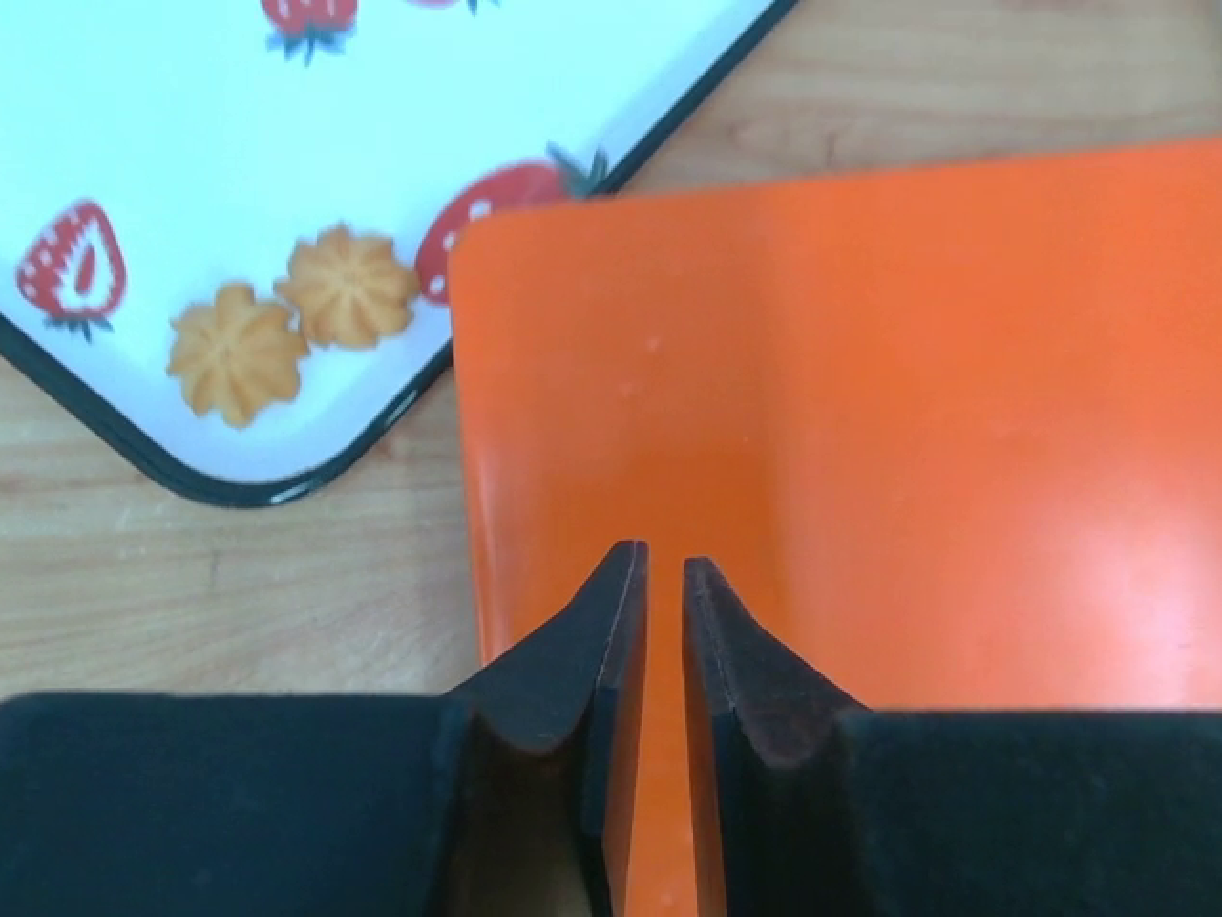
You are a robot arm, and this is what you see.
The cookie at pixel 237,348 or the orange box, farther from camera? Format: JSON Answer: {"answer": "cookie"}
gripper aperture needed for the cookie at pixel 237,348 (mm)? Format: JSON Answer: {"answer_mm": 41}
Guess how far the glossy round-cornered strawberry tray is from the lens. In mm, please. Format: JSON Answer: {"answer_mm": 269}
